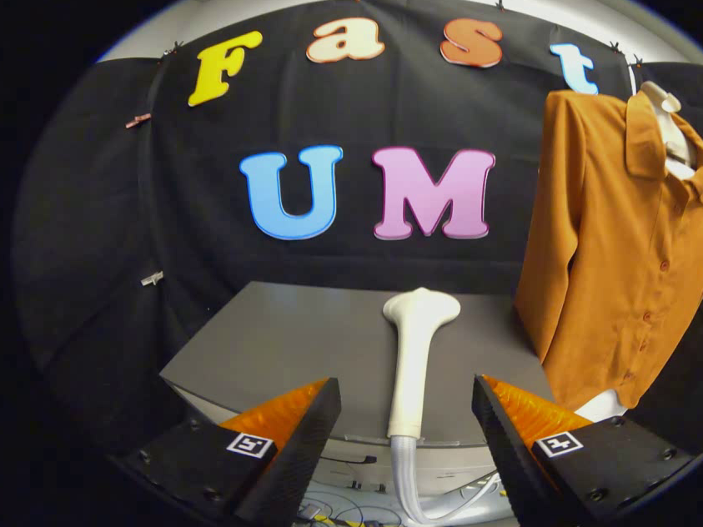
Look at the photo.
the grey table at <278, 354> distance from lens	34.9 cm
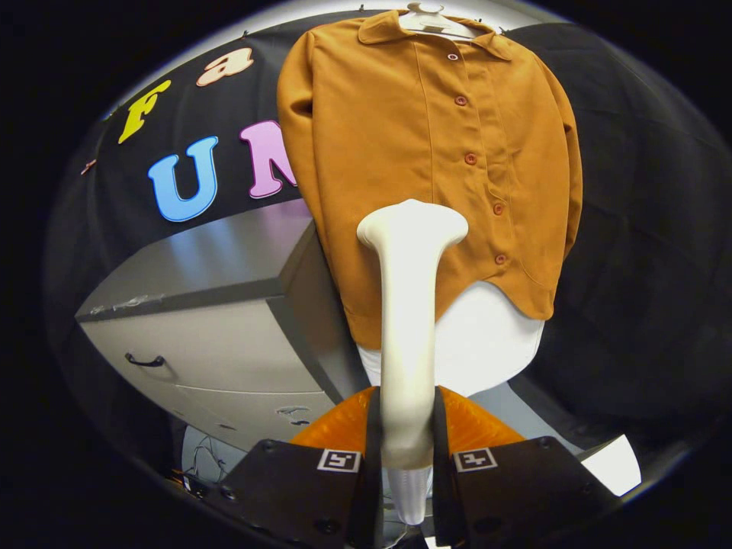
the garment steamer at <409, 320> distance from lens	13.2 cm
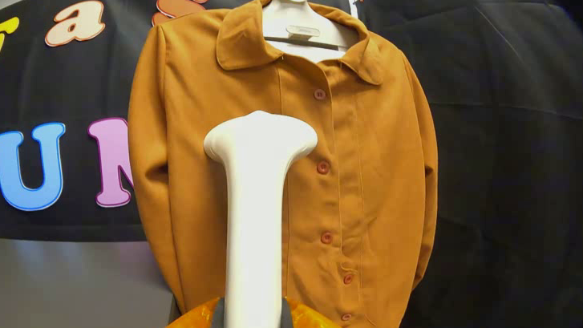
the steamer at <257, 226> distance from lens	13.1 cm
